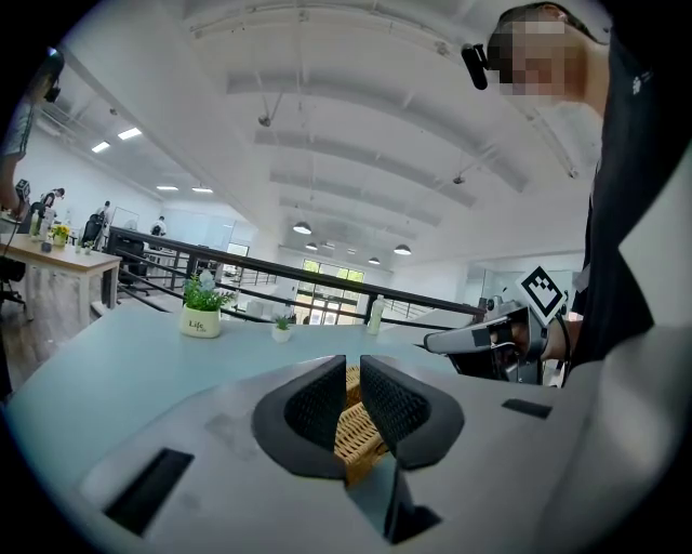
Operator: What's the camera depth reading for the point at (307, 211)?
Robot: 5.55m
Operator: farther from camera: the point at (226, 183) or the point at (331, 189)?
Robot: the point at (331, 189)
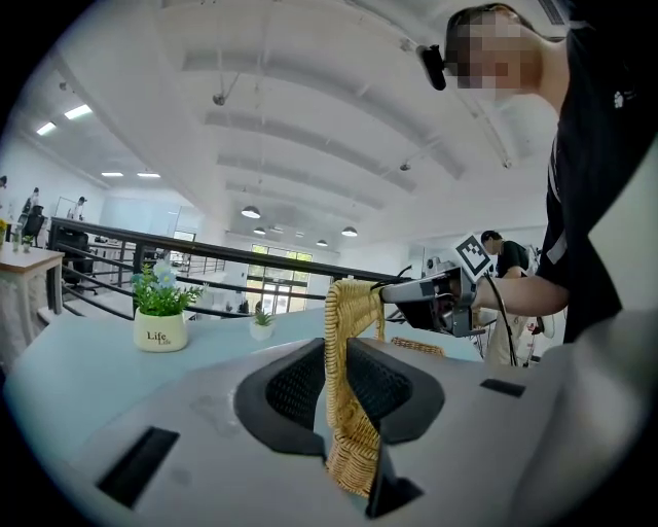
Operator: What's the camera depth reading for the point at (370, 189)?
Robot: 4.44m
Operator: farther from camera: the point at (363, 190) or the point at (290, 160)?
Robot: the point at (363, 190)
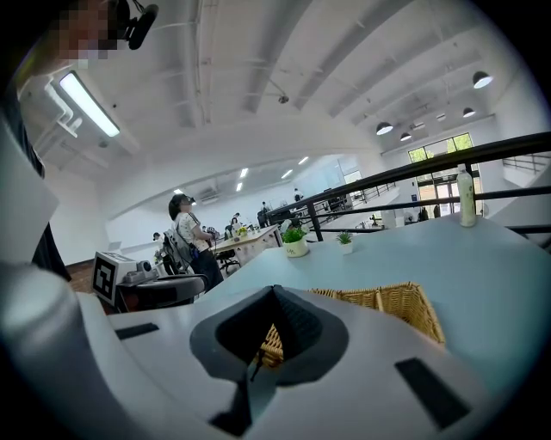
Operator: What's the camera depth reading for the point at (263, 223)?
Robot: 4.95m
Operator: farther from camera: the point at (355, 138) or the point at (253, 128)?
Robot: the point at (355, 138)
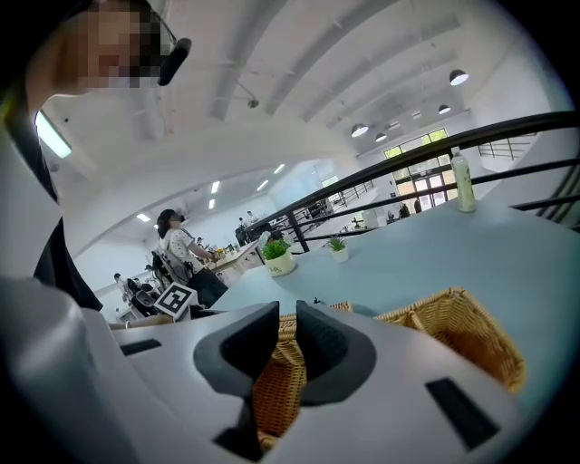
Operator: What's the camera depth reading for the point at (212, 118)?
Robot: 2.28m
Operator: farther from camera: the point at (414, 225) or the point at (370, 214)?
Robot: the point at (370, 214)
